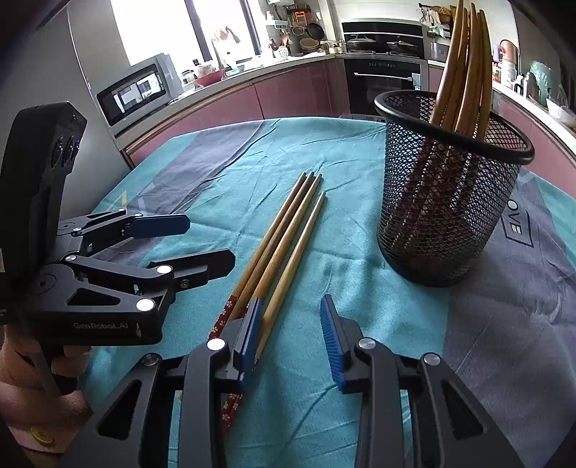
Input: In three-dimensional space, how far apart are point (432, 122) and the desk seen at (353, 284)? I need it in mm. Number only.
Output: 116
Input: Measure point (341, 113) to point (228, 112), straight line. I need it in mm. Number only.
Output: 1653
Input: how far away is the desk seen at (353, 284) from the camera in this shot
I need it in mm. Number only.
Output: 133
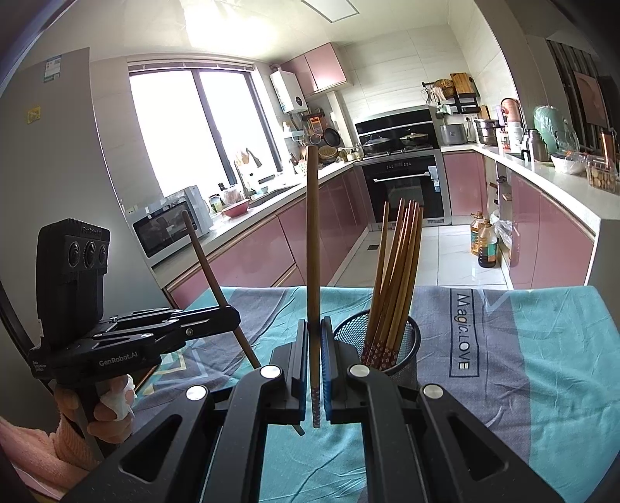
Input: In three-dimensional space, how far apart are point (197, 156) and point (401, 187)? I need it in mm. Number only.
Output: 1845
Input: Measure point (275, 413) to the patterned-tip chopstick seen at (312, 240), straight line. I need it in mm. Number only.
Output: 74
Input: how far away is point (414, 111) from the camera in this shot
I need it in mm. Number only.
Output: 1951
